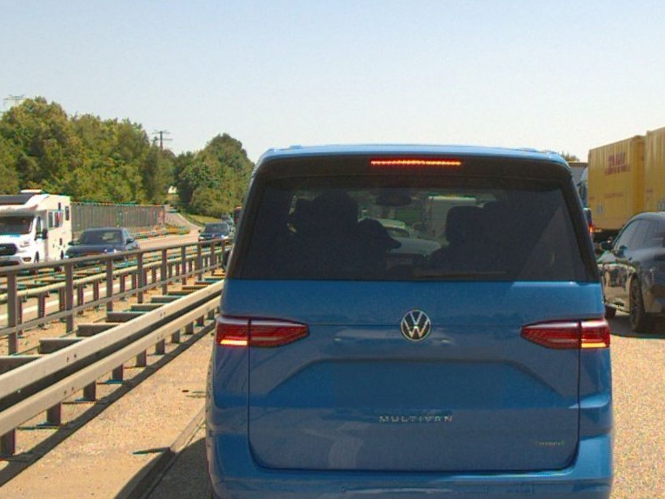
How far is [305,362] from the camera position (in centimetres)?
609

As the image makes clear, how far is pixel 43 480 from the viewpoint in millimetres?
8103

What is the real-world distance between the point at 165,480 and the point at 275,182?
2.97 metres

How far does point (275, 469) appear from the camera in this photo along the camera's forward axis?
6.08 m

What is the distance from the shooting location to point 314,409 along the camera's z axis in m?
6.10

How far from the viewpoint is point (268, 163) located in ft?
20.7

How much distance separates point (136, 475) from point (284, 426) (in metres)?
2.36

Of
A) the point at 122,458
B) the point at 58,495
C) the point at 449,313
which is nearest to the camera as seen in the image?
the point at 449,313

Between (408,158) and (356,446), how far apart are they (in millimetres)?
1206

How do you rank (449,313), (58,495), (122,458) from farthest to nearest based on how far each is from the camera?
(122,458) → (58,495) → (449,313)

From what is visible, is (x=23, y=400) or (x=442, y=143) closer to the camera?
(x=442, y=143)

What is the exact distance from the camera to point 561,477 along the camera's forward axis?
6009mm

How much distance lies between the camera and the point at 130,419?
1063cm

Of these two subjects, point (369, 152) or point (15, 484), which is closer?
point (369, 152)

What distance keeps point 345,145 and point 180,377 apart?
6.93 meters

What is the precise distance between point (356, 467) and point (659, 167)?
109 ft

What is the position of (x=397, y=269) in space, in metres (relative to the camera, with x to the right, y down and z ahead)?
(0.29, 0.09, 6.26)

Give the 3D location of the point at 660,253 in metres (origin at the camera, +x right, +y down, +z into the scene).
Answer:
(4.62, 0.06, 19.61)

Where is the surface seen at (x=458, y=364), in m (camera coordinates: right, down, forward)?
(0.55, 0.48, 6.13)

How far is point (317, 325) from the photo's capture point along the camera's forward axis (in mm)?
6024

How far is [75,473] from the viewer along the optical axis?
8.28 metres

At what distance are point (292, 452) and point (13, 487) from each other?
2.45 meters

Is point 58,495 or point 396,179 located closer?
point 396,179
